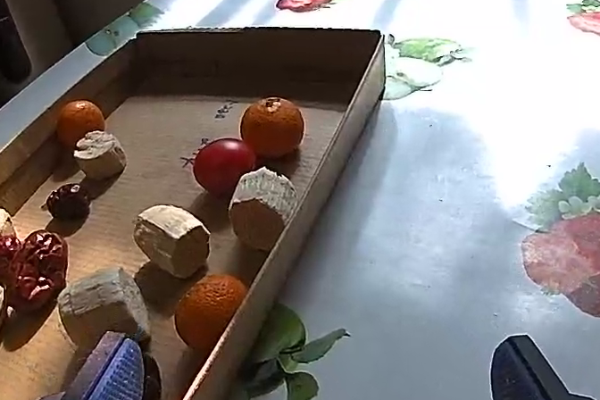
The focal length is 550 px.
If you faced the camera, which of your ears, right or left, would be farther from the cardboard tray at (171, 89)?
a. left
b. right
a.
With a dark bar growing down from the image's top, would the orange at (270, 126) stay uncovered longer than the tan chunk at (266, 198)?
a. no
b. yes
a.
